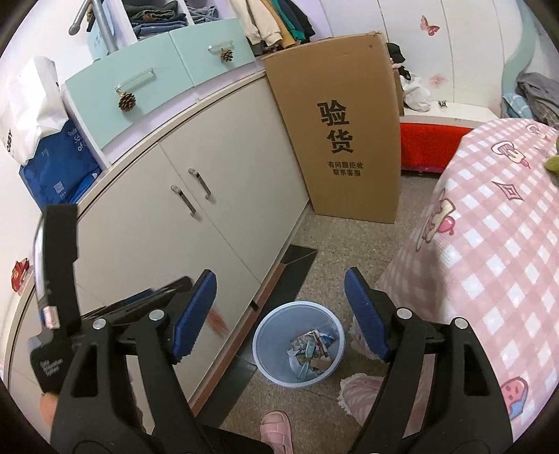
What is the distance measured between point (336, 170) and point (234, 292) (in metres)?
0.641

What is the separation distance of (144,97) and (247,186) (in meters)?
0.457

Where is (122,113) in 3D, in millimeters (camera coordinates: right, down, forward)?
(-423, -271, 411)

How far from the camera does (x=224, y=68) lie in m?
0.653

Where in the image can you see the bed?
(489, 262)

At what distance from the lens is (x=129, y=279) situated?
406mm

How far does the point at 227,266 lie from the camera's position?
0.696m

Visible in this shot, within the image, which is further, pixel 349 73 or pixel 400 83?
pixel 400 83

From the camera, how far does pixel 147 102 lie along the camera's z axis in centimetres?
46.4

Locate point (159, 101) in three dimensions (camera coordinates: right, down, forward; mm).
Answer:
(-356, -334, 494)

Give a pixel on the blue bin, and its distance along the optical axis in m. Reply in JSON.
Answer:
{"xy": [299, 344], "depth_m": 0.652}

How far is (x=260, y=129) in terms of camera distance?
0.749m

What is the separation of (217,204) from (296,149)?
1.481 ft

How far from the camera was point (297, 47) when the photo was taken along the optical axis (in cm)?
56.6

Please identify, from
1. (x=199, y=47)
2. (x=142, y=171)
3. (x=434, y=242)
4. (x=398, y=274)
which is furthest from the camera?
(x=199, y=47)

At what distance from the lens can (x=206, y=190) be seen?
57.4 centimetres

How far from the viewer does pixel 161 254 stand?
0.485 meters

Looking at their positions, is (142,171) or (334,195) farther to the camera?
(334,195)

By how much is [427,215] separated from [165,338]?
7.71 inches

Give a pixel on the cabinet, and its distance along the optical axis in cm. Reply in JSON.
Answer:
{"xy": [210, 217], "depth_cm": 61.4}
